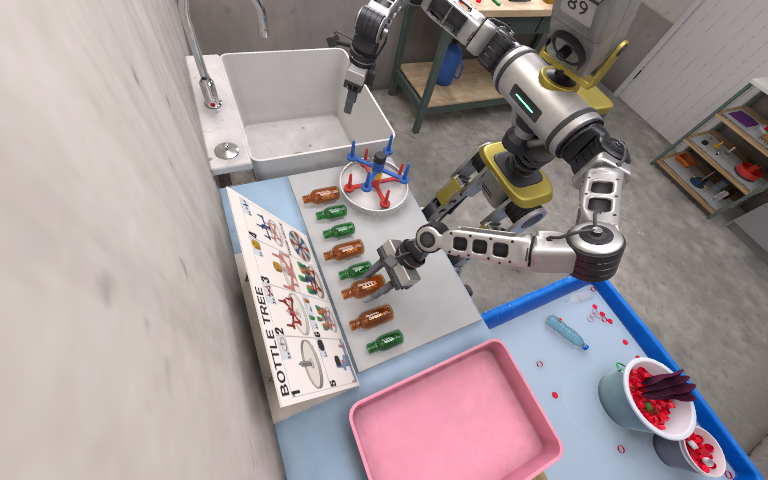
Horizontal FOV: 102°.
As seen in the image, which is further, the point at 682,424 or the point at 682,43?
the point at 682,43

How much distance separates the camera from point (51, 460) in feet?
0.359

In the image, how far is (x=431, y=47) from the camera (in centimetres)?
250.7

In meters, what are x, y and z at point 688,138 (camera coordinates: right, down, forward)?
(2.470, -0.823, 2.547)

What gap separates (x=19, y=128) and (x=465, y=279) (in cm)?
184.4

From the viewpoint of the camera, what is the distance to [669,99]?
293.9 centimetres

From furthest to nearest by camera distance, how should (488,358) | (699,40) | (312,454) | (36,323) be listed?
(699,40)
(488,358)
(312,454)
(36,323)

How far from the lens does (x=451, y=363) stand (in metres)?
0.773

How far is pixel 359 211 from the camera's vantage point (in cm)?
95.2

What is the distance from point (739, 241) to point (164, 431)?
3.703 meters

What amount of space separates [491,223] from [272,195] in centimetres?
77.0

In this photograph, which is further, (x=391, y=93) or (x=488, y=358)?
(x=391, y=93)

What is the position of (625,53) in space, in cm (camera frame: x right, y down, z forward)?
(242.7, -187.4, 315.5)

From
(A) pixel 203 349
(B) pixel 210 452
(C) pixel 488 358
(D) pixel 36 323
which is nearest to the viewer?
(D) pixel 36 323

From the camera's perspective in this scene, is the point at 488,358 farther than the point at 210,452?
Yes

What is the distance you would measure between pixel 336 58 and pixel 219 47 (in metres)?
1.063

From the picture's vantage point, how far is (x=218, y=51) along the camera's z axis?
75.98 inches

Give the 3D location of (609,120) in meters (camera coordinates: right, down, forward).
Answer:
(2.191, -1.161, 3.050)

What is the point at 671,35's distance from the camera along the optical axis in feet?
9.202

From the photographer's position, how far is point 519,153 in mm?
923

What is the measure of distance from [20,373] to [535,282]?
211.0 cm

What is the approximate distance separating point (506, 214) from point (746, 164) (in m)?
2.664

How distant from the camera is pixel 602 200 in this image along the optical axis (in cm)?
59.7
